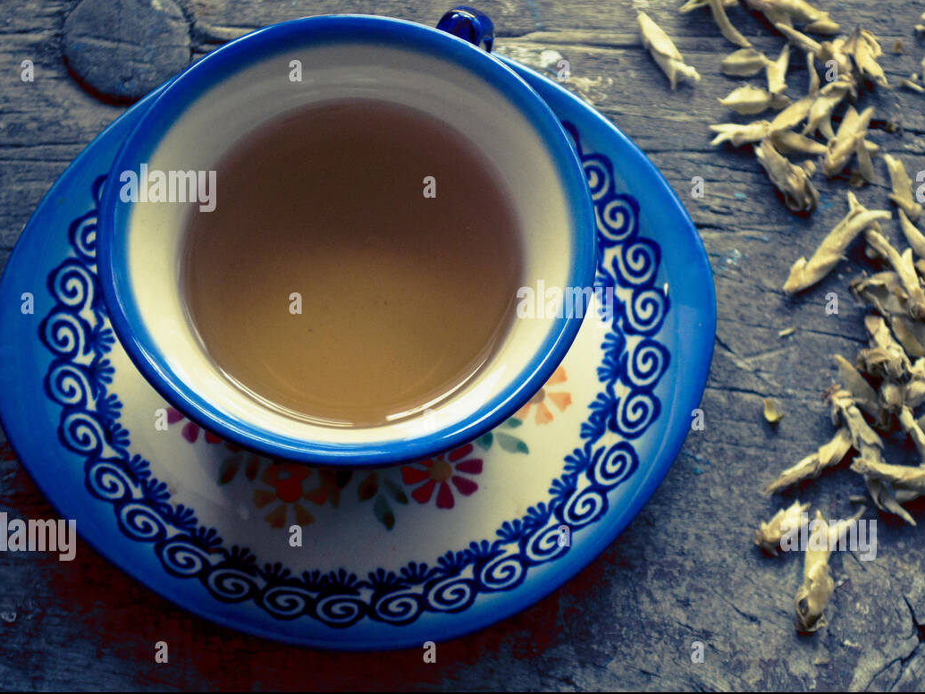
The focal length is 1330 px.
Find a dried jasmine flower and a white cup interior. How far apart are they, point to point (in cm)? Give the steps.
Dried jasmine flower: at (819, 573), depth ≈ 31.9 cm
White cup interior: at (335, 83), depth ≈ 26.1 cm
Gap in the image plane ≈ 14.9 cm
Depth gap = 31.9 − 26.1 = 5.8 cm
Straight-line distance = √(gap in the image plane² + depth gap²) = √(14.9² + 5.8²) = 16.0 cm
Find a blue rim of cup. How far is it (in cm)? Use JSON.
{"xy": [243, 60], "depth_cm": 24.7}
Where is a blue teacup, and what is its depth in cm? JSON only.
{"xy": [335, 78], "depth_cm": 25.9}
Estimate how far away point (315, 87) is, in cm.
26.0
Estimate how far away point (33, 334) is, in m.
0.28
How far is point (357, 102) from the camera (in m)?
0.27
